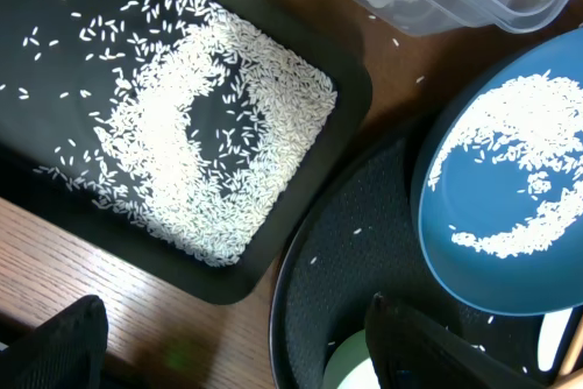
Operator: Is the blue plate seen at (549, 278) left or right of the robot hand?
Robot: right
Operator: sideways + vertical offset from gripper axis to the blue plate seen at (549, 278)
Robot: right by 245 millimeters, then down by 126 millimeters
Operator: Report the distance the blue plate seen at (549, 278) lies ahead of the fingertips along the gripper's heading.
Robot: about 161 millimeters
